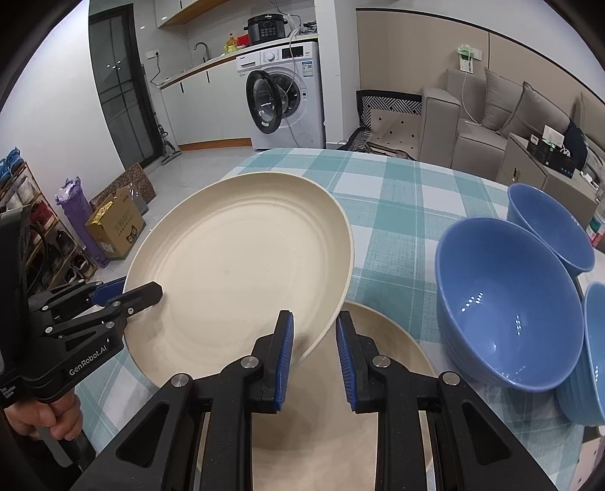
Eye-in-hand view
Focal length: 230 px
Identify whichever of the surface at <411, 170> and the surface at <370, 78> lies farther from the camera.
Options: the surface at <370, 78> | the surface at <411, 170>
the surface at <370, 78>
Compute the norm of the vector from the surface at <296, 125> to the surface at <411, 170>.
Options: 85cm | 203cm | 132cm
132cm
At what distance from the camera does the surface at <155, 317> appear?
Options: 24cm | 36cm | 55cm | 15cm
15cm
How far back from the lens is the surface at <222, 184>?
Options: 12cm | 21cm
21cm
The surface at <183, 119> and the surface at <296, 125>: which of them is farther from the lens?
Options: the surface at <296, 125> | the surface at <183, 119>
the surface at <183, 119>
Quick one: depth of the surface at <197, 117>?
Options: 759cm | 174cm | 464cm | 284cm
174cm
